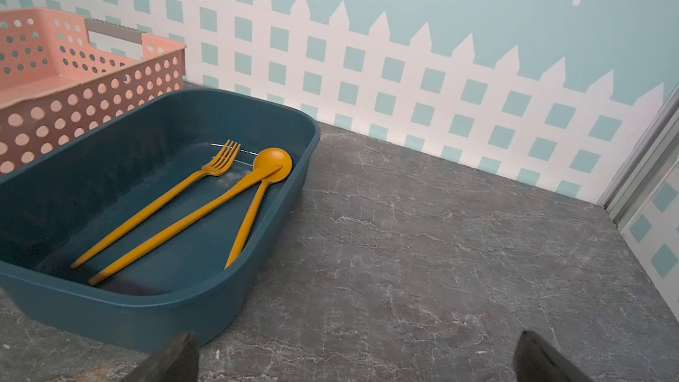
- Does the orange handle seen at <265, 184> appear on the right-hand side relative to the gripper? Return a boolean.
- False
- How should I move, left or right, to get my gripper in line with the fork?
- Left
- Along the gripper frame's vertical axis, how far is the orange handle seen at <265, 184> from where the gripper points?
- Down 74 mm
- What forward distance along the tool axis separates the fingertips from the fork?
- 263 mm
